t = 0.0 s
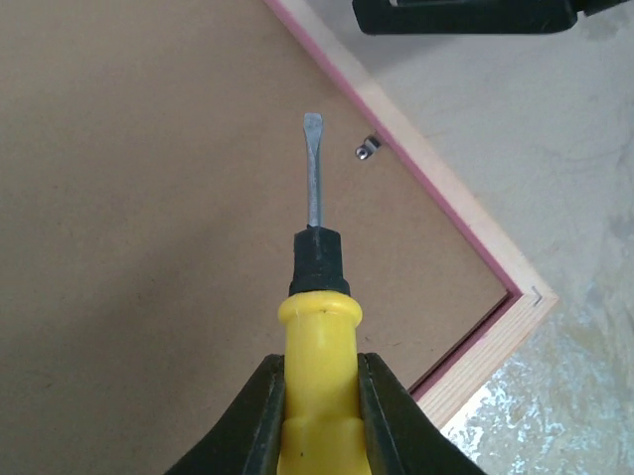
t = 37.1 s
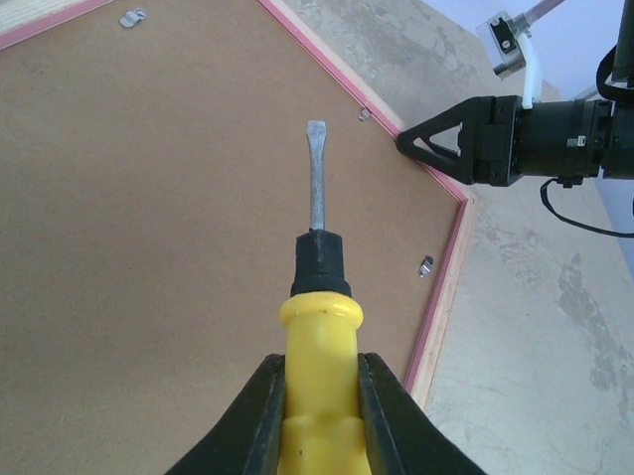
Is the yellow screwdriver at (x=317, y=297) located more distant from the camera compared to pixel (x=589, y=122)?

no

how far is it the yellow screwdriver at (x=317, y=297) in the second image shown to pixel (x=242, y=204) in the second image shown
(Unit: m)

approx. 0.178 metres

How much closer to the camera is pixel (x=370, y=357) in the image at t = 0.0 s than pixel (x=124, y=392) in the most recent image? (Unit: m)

0.095 metres

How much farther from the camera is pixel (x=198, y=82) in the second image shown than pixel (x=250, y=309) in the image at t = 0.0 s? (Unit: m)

0.103 metres

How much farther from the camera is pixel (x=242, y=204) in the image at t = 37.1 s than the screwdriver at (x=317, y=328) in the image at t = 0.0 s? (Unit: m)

0.169 metres

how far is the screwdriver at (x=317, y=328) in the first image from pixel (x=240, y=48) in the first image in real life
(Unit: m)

approx. 0.179 metres

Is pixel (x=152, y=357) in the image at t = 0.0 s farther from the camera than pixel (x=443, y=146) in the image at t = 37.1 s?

no

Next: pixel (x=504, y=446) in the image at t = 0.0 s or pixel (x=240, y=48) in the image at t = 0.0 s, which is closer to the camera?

pixel (x=504, y=446) in the image at t = 0.0 s

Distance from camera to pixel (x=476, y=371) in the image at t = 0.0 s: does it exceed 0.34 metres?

no

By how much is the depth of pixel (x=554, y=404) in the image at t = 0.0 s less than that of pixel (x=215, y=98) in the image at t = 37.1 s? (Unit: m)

0.080 metres

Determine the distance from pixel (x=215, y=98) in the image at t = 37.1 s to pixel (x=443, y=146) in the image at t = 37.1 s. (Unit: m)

approx. 0.233 metres

